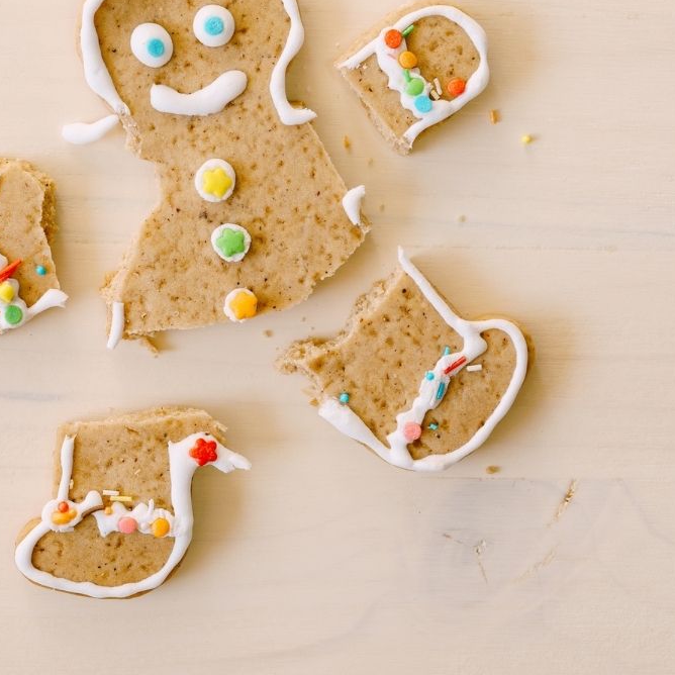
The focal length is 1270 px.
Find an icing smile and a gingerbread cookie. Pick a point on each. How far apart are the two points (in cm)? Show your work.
Icing smile: at (200, 96), depth ≈ 23.0 cm
Gingerbread cookie: at (212, 135), depth ≈ 23.3 cm
Gap in the image plane ≈ 0.7 cm
Depth gap = 23.3 - 23.0 = 0.3 cm
Total distance = sqrt(gap in the image plane^2 + depth gap^2) = sqrt(0.7^2 + 0.3^2) = 0.8 cm
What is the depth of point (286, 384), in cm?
24.2
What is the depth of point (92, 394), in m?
0.241
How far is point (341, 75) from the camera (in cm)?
23.7
